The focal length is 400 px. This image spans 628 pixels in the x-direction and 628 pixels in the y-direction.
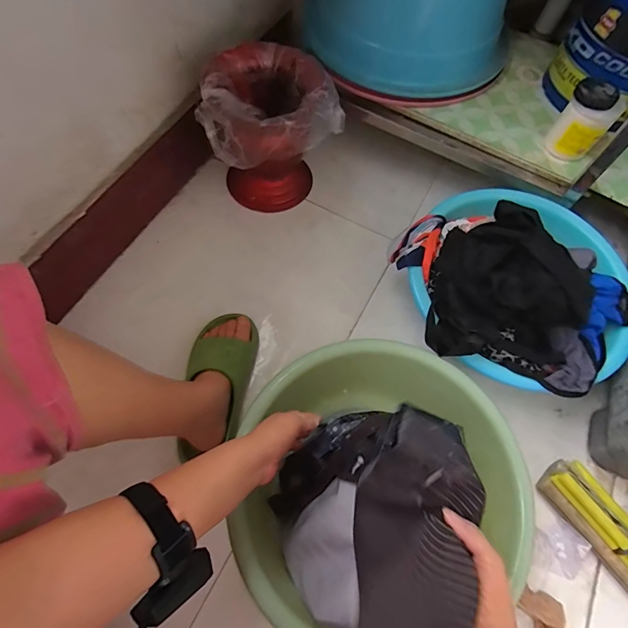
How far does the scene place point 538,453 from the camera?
27.45 inches

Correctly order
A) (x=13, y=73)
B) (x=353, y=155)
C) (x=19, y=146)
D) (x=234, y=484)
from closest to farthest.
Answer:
(x=234, y=484) < (x=13, y=73) < (x=19, y=146) < (x=353, y=155)

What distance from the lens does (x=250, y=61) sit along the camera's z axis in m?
0.74

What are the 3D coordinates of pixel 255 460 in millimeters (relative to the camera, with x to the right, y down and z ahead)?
(-61, 155, 417)

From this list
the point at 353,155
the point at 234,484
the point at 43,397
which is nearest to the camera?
the point at 43,397

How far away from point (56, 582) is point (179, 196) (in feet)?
2.44

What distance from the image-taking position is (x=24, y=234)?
24.30 inches

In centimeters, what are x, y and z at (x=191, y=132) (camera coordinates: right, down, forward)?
(-25.5, -38.0, 82.7)

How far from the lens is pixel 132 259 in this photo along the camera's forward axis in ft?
2.56

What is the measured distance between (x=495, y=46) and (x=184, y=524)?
3.269ft

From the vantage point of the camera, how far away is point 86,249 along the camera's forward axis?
720 mm

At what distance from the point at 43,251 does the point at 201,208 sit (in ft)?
1.01

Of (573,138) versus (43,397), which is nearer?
(43,397)

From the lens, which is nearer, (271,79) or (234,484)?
(234,484)

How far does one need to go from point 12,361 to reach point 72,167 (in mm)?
485

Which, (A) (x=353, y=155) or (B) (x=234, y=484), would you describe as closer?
(B) (x=234, y=484)

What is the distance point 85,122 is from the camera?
0.64 metres

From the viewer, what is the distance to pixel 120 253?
79.4 centimetres

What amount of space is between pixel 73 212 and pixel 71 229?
0.096 ft

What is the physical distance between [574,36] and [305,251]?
2.128 ft

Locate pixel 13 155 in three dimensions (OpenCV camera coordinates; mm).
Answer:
(-437, -230, 577)

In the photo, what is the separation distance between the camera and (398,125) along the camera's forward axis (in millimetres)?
817

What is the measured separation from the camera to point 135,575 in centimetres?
30.6
